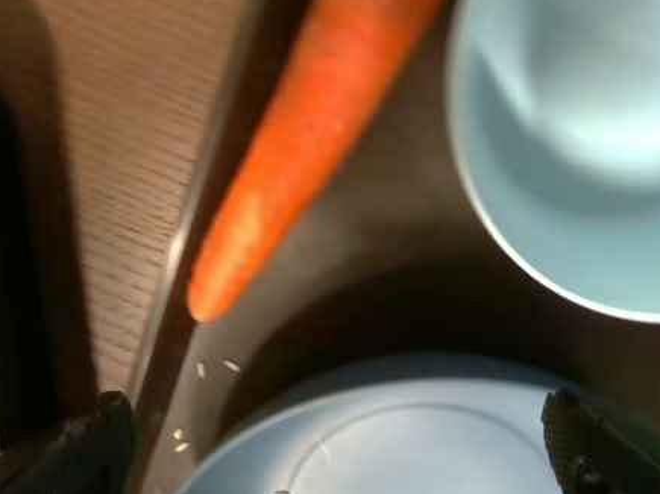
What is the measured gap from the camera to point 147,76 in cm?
16.0

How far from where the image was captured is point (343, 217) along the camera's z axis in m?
0.17

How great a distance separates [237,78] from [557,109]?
0.333 ft

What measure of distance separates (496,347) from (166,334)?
12.2cm

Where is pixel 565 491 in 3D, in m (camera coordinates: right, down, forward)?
(0.042, 0.044, 0.087)

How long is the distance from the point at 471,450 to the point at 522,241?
0.11 meters

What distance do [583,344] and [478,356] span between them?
3.9 cm

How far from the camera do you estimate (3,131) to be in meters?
0.16

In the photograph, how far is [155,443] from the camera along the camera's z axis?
203 millimetres

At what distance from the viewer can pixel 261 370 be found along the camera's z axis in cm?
19.1

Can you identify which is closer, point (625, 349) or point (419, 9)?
point (419, 9)

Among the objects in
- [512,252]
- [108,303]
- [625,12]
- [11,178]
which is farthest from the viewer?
[108,303]

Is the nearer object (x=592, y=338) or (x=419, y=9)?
(x=419, y=9)

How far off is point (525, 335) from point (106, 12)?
0.18m

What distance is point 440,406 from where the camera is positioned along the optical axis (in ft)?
0.62

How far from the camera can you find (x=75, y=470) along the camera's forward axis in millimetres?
77

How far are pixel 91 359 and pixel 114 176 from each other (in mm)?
75

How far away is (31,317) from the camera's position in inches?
7.02

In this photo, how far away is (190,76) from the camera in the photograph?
16.0 cm

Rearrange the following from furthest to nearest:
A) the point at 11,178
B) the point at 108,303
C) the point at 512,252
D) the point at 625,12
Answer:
the point at 108,303
the point at 11,178
the point at 625,12
the point at 512,252

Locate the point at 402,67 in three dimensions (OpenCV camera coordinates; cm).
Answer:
(2.3, -5.7, 15.4)

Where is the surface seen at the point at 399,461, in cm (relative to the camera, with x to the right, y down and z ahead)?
(2.8, 8.6, 19.8)

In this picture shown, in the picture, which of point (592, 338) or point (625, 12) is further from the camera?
point (592, 338)
